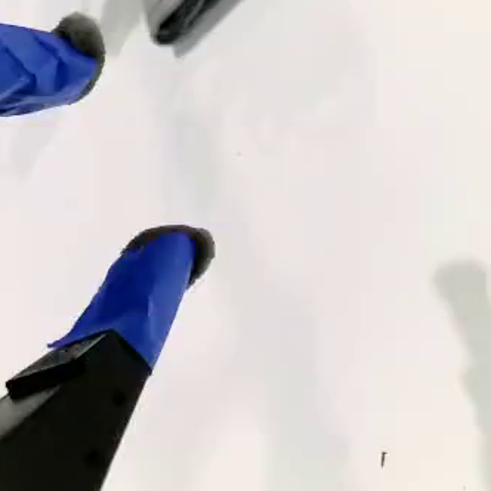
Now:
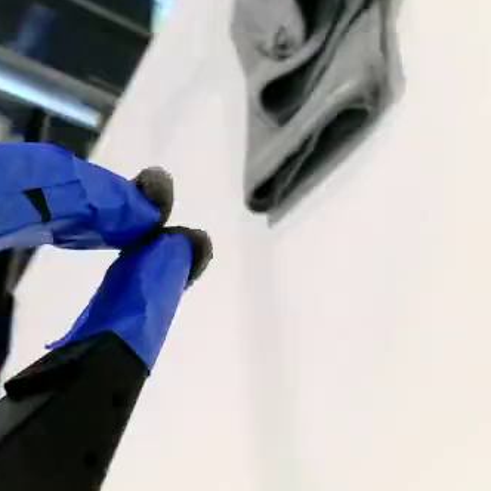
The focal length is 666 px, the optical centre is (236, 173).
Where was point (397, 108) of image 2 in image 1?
out of view
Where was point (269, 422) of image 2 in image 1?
[227, 240]
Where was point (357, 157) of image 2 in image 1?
out of view
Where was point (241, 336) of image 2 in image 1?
[174, 170]
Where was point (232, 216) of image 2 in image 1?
[130, 55]
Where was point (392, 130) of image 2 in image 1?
out of view
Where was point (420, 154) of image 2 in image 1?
out of view
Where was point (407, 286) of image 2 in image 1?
[350, 102]
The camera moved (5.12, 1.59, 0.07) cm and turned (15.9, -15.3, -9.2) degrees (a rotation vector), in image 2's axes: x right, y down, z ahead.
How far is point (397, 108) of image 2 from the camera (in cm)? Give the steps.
Same point in image 1: out of view, so can't triangulate
Estimated depth ~ 29.4 cm
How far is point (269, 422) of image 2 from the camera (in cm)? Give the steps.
Same point in image 1: (227, 240)
Lens distortion: small
With the camera's turn undone = (227, 240) rotated by (-15.9, 15.3, 9.2) degrees = (387, 456)
Parallax in x = 387 - 269 = 118 px
Pixels from centre = 387 - 236 = 151 px
Depth = (focal length * move right - pixels from centre * move ahead) / parallax = (666 * 5.12 - 151 * 0.07) / 118 = (3409.92 - 10.57) / 118 = 3399.35 / 118 = 28.8 cm
